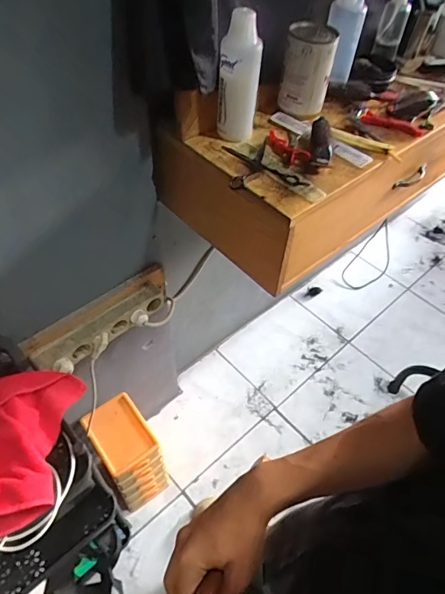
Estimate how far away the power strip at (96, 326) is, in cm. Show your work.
Edges: (39, 368), (162, 290)
True size across the view ≈ 29.1 cm
Size in the image = sqrt((162 - 39)^2 + (368 - 290)^2) = 146 px
Focal length ≈ 430 px
Distance from the camera = focal length * true size / size in the image = 430 * 29.1 / 146 = 85.7 cm
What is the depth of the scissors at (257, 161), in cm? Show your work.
Edges: (222, 147), (309, 184)
True size across the view ≈ 15.4 cm
Size in the image = sqrt((309 - 222)^2 + (184 - 147)^2) = 95 px
Distance from the camera = focal length * true size / size in the image = 430 * 15.4 / 95 = 69.7 cm
